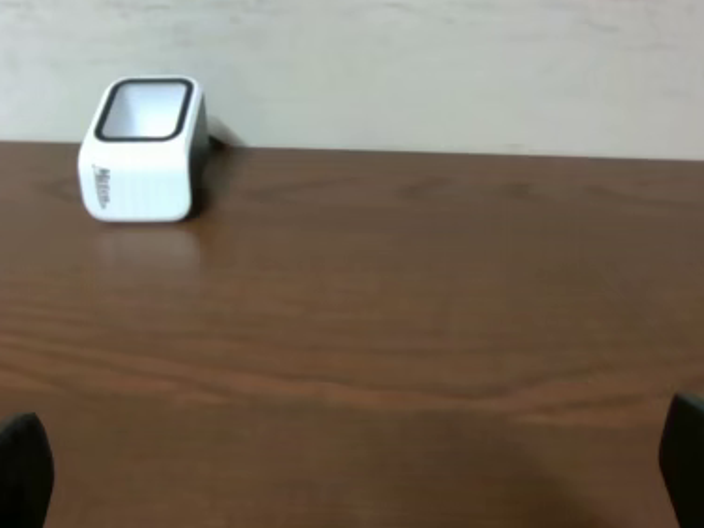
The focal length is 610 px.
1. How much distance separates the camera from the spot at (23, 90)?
0.596 m
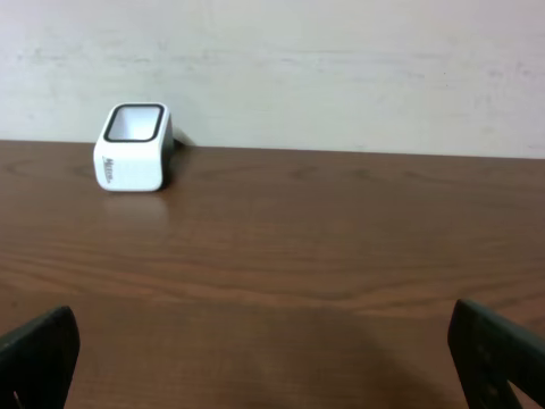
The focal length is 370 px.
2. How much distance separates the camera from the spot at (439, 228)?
0.415 m
